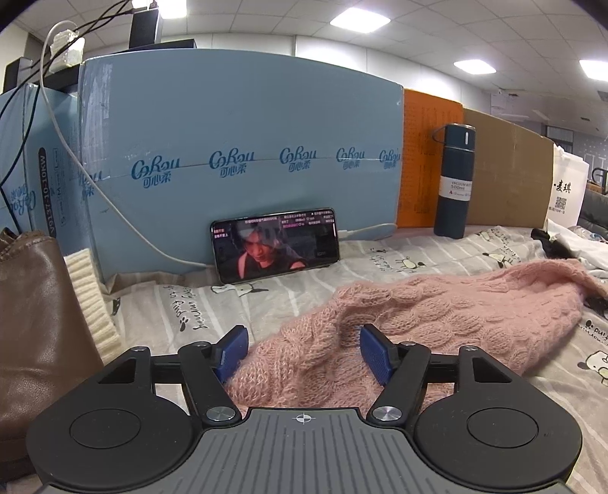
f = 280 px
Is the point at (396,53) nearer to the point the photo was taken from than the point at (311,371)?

no

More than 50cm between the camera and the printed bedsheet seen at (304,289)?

no

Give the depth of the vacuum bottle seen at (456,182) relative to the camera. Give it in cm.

about 46.7cm

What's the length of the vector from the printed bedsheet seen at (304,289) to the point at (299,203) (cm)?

about 13.2cm

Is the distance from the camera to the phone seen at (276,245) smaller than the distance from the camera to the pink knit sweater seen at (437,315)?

no

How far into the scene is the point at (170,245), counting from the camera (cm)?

about 29.4cm

